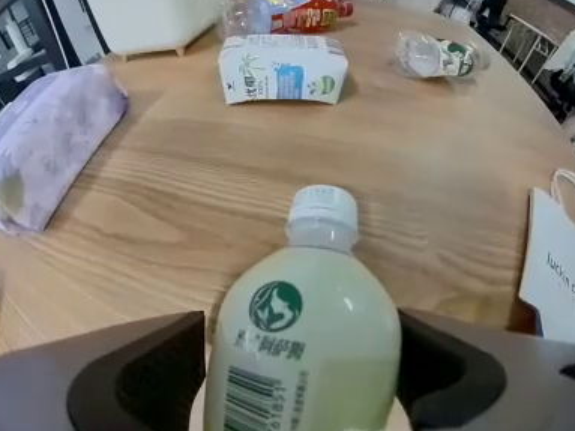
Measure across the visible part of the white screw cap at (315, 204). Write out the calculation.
Physical size ≈ 3.0 cm
Opposite edges: (293, 200), (356, 212)
Apparent size = √((356 − 293)² + (212 − 200)²) = 64 px
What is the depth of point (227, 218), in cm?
12.5
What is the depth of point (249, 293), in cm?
8.2
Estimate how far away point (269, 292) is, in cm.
7.9
